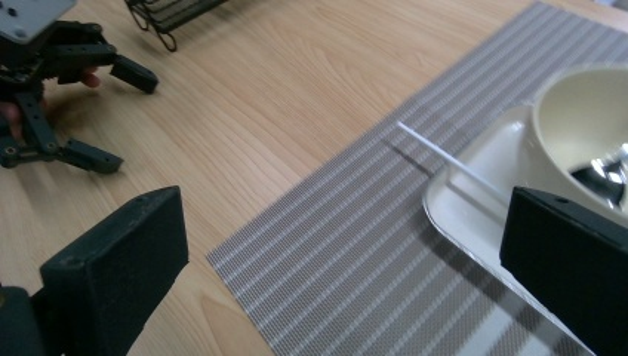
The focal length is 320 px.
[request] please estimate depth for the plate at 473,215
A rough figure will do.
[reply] 23 centimetres.
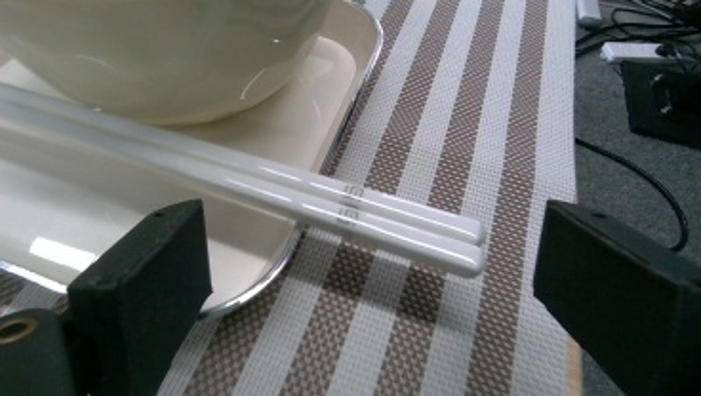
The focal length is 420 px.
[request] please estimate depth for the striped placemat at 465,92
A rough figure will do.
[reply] 18 centimetres.
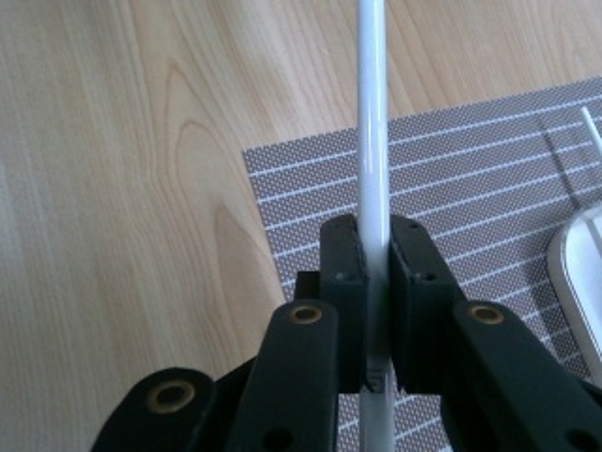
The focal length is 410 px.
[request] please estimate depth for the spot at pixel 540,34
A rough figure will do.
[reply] 24 centimetres.
